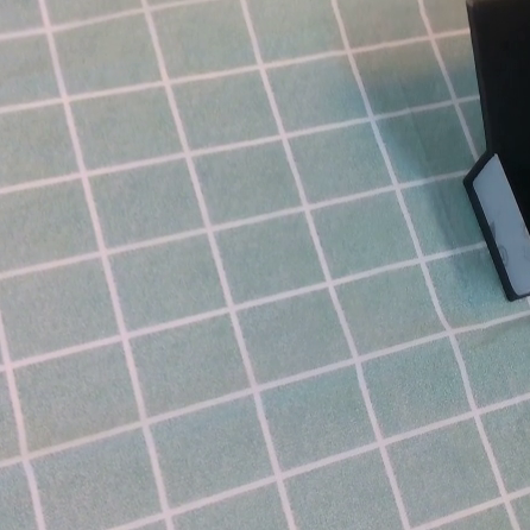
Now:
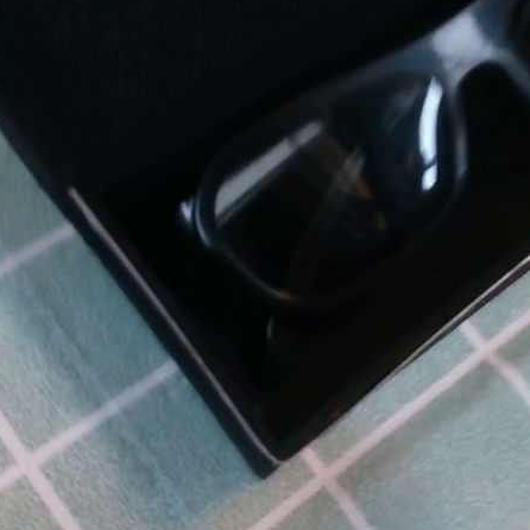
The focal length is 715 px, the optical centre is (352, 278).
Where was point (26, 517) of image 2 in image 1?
[416, 279]
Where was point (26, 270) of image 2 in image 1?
[436, 186]
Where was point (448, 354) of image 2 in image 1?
out of view
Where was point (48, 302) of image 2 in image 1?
[441, 201]
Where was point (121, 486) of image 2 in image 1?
[454, 282]
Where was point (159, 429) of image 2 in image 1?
[474, 266]
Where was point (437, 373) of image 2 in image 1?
out of view
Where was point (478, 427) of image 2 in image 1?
out of view
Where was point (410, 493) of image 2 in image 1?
out of view
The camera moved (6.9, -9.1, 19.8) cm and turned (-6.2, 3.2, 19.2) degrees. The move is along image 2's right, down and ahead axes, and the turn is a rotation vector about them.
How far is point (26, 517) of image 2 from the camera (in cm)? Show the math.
Match in image 1: (416, 279)
Lens distortion: small
With the camera's turn undone = (416, 279) rotated by (6.2, -3.2, -19.2) degrees = (361, 188)
Disparity in x = 361 - 26 = 335 px
Pixels from centre = 361 - 352 = 9 px
Depth = (focal length · move right - pixels from centre · move ahead) / disparity = (715 · 6.9 - 9 · 19.8) / 335 = (4933.5 - 178.2) / 335 = 4755.3 / 335 = 14.2 cm
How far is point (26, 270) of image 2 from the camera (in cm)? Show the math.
Match in image 1: (436, 186)
Lens distortion: small
With the camera's turn undone = (436, 186) rotated by (6.2, -3.2, -19.2) degrees = (349, 91)
Disparity in x = 349 - 26 = 323 px
Pixels from centre = 349 - 352 = -3 px
Depth = (focal length · move right - pixels from centre · move ahead) / disparity = (715 · 6.9 - (-3) · 19.8) / 323 = (4933.5 - (-59.4)) / 323 = 4992.9 / 323 = 15.5 cm
